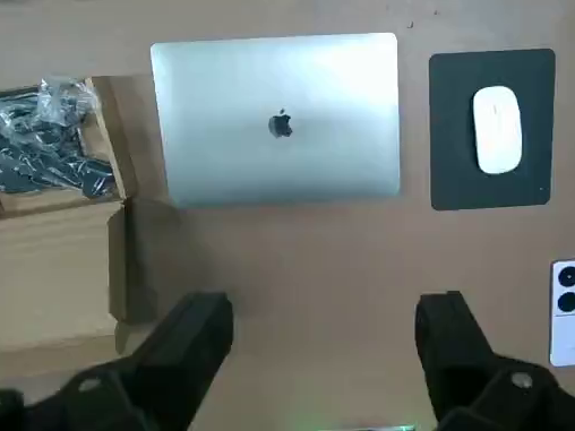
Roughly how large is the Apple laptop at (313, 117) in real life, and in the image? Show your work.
Real span ≈ 30.4 cm
Edge pixels: (161, 125), (397, 114)
Span in the image = √((397 − 161)² + (125 − 114)²) = 236 px
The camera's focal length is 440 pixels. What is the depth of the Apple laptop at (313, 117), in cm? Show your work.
Distance = focal length × real span ÷ span in the image = 440 × 30.4 ÷ 236 = 56.7 cm
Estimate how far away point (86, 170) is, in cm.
54.5
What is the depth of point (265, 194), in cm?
58.2
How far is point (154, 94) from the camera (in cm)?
55.6
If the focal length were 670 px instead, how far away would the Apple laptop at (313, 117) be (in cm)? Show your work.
Distance = focal length × real span ÷ span in the image = 670 × 30.4 ÷ 236 = 86.3 cm
